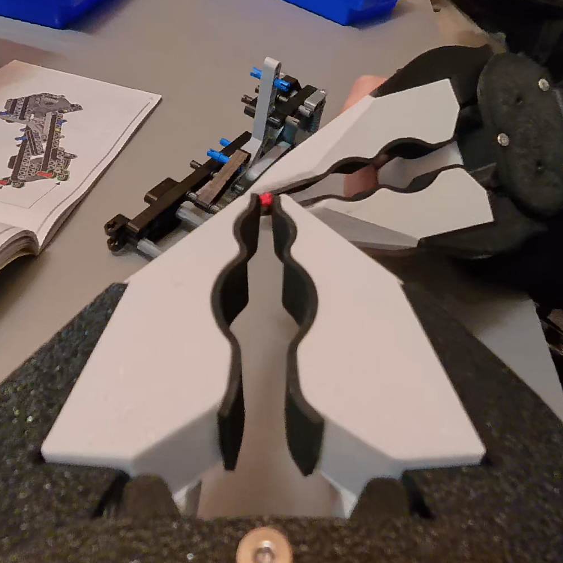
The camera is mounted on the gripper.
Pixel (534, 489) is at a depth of 6.4 cm.
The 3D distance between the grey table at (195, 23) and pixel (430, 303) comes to 52.6 cm.
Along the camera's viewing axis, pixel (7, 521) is 5.8 cm out.
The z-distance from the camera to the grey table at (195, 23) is 50.1 cm.
